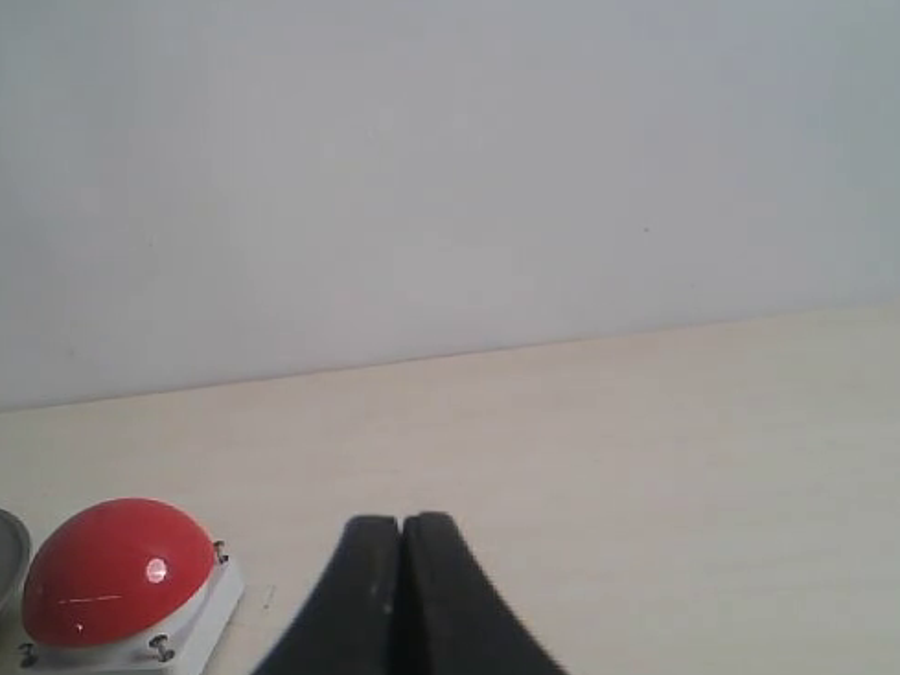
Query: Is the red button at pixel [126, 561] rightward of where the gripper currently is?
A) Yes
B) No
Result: B
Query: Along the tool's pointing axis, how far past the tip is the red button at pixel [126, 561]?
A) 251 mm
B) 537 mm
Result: A
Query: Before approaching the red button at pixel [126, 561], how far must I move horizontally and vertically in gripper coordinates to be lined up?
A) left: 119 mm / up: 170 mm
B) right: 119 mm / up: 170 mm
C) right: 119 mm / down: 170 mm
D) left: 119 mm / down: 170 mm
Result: D
